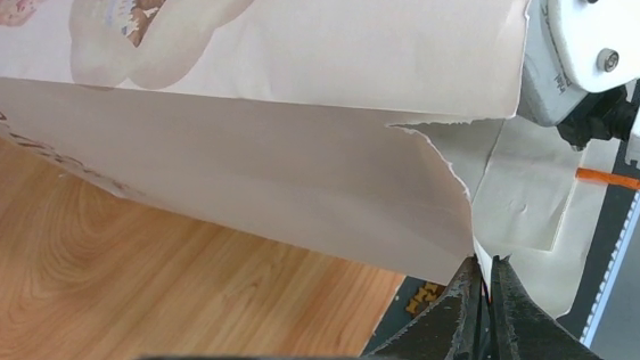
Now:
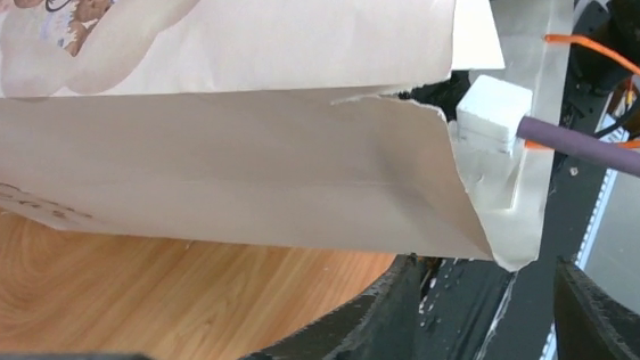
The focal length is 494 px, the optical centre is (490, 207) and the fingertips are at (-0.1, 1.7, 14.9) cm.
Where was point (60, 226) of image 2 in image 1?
[118, 193]
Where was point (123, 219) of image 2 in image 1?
[173, 201]
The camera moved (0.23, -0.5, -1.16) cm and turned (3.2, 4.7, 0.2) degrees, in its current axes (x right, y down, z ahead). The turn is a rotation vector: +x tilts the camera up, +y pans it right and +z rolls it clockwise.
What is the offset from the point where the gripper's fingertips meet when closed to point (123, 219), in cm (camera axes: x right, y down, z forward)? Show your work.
In image 1: (173, 201)
Lens distortion: too large to triangulate
Depth ≈ 22.5 cm
Right of the camera ≈ -17.0 cm
Down from the camera ≈ 0.5 cm
Offset = (right, down, depth) − fingertips = (-17.0, 0.5, 22.5) − (-0.1, 1.7, 14.9) = (-16.9, -1.2, 7.6) cm
Would closing now pinch that exact spot? no
